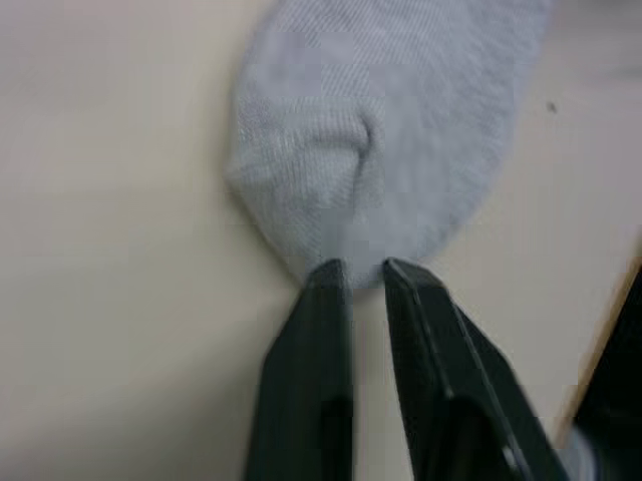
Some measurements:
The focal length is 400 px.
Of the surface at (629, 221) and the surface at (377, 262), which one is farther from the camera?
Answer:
the surface at (629, 221)
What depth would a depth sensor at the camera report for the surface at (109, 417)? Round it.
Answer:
approximately 8 cm
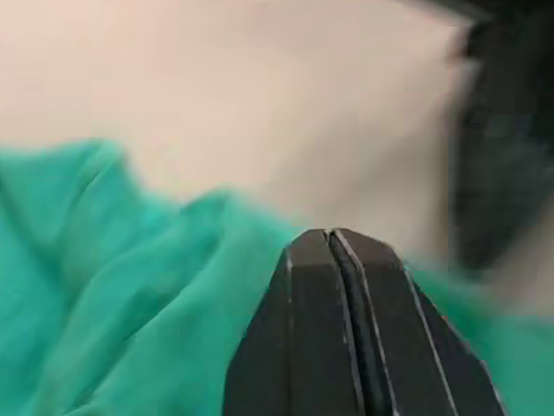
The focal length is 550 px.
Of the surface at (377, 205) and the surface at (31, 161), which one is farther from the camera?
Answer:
the surface at (377, 205)
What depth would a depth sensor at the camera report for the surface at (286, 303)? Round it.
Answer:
approximately 7 cm
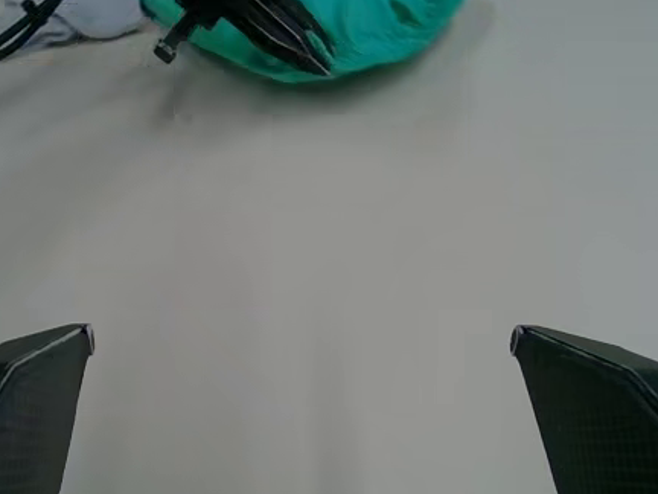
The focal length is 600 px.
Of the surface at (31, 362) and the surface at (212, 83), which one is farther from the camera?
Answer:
the surface at (212, 83)
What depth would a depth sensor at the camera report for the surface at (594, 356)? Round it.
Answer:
approximately 8 cm
